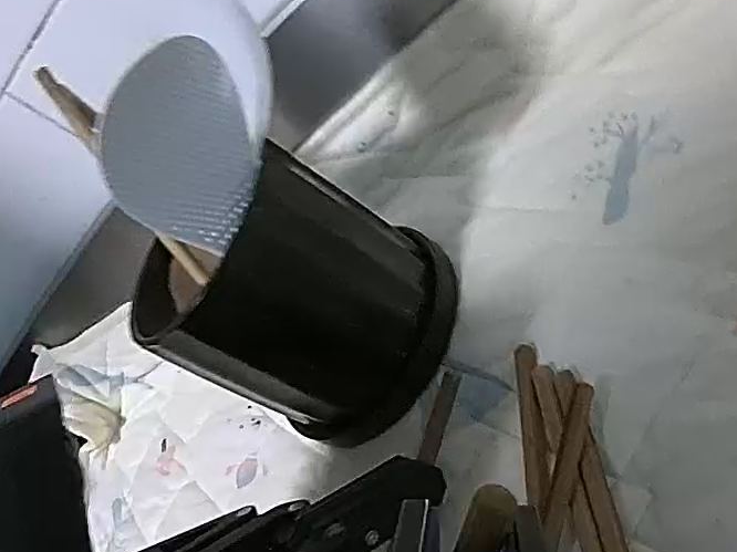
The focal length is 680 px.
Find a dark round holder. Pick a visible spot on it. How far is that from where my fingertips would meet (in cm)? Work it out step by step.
Where the fingertips would meet: pixel (470, 527), depth: about 12.9 cm
Dark round holder: pixel (322, 318), depth: about 26.3 cm
Ahead = object depth - fingertip depth = 26.3 - 12.9 = 13.4 cm
Right of the fingertips: about -5.7 cm
Down from the fingertips: about -4.5 cm
Total distance = sqrt(ahead^2 + right^2 + down^2) = sqrt(13.4^2 + (-5.7)^2 + (-4.5)^2) = 15.2 cm
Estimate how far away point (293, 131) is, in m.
0.374
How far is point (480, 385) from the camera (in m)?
0.277
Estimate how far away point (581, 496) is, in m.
0.217
